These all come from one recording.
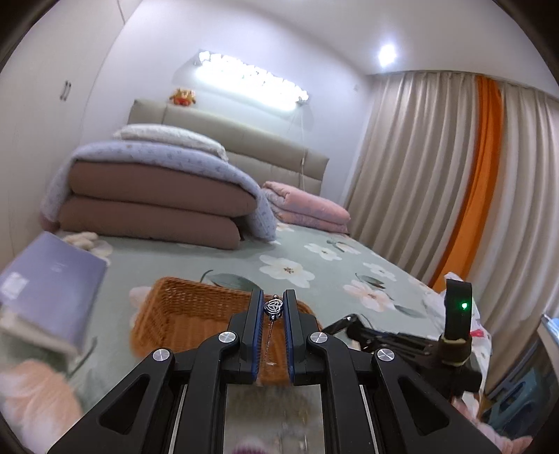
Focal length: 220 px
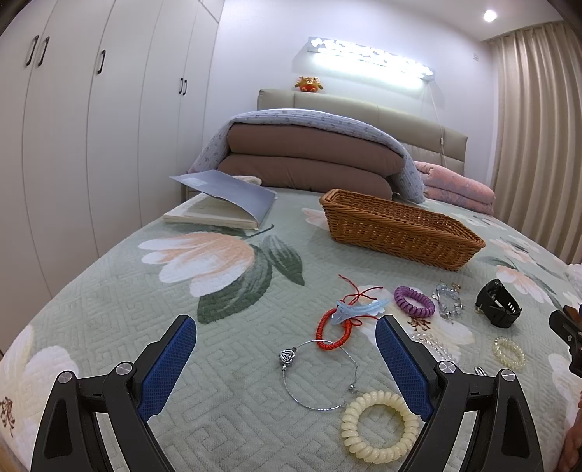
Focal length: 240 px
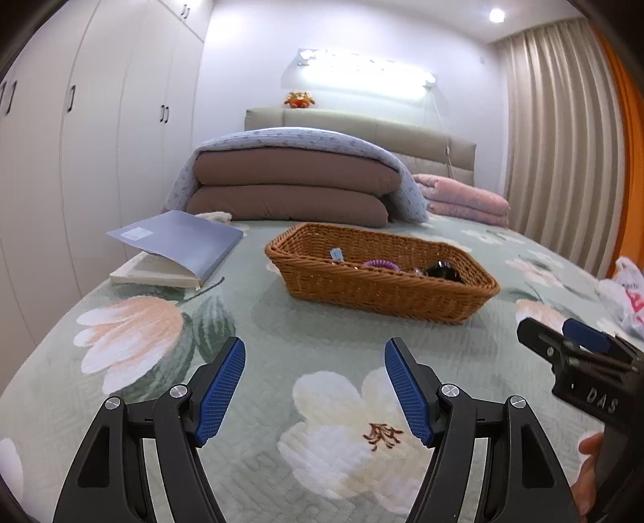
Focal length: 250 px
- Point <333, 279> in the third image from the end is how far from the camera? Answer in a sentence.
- From where the picture was taken, point <333, 279> in the third image from the end is about 29 in away.
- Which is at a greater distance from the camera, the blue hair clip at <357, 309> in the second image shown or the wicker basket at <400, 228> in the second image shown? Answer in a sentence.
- From the camera's viewpoint, the farther of the blue hair clip at <357, 309> in the second image shown and the wicker basket at <400, 228> in the second image shown is the wicker basket.
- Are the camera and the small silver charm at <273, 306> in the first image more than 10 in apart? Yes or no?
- no
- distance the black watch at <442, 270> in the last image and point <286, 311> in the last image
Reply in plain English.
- Straight-line distance, the black watch at <442, 270> in the last image to point <286, 311> in the last image: 8 in.
